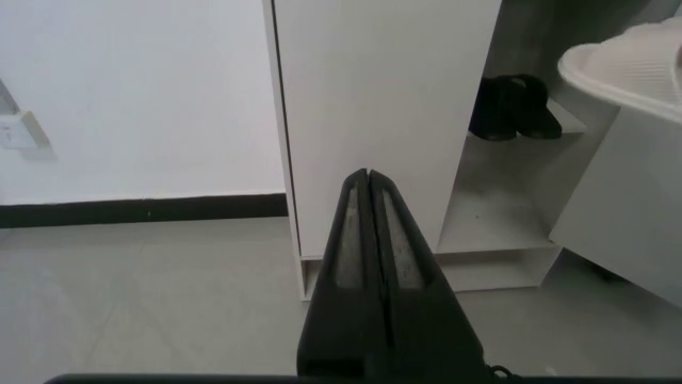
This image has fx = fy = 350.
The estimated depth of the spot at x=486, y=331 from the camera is 665 millimetres.
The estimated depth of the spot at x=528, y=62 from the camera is 689 millimetres.
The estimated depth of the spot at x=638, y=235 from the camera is 530 millimetres.
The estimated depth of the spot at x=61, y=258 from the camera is 784 millimetres.
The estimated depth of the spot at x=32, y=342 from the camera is 652 millimetres.
